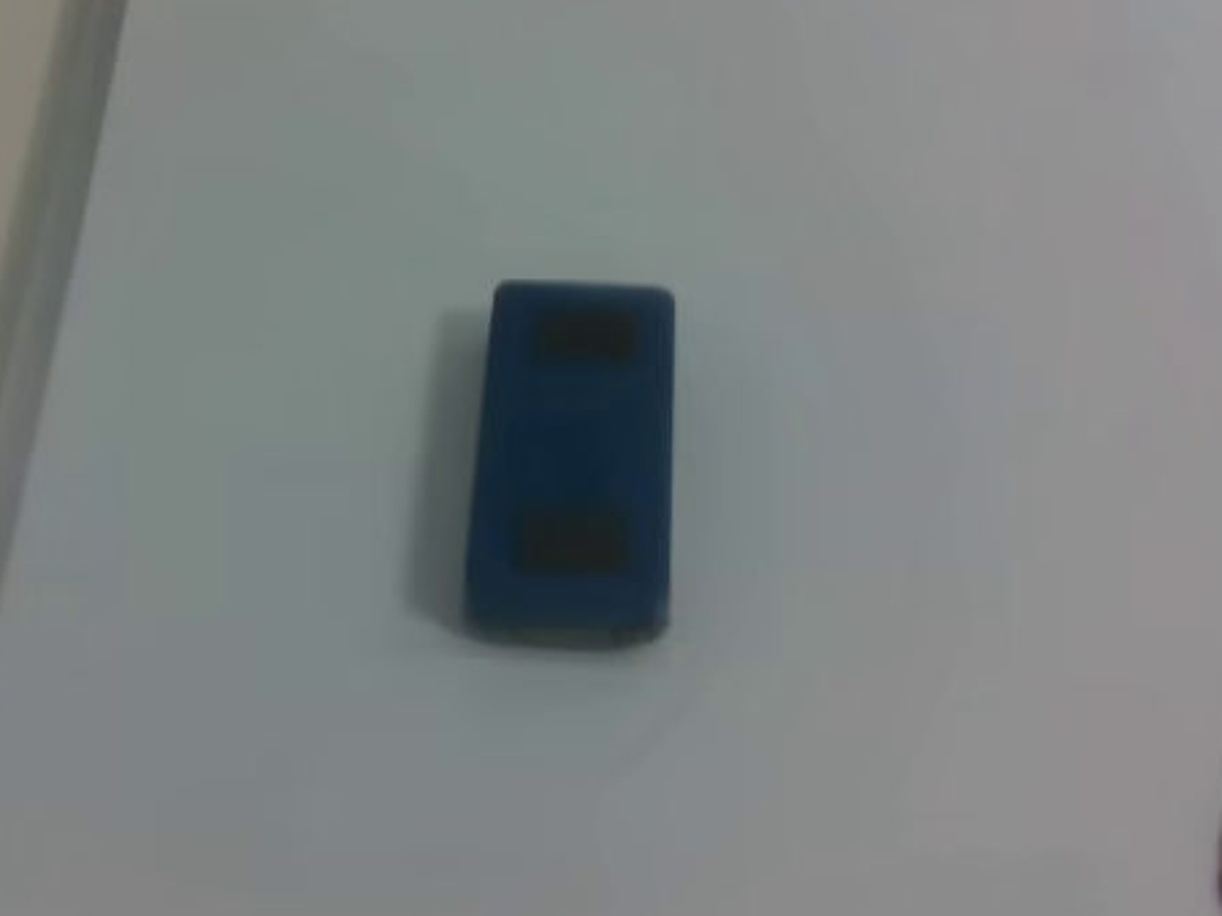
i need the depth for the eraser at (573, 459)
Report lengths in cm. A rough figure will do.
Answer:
Around 46 cm.
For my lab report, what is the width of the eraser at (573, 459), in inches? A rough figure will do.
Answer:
Around 2 in.
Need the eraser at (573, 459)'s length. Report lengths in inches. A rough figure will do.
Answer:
Around 4 in.
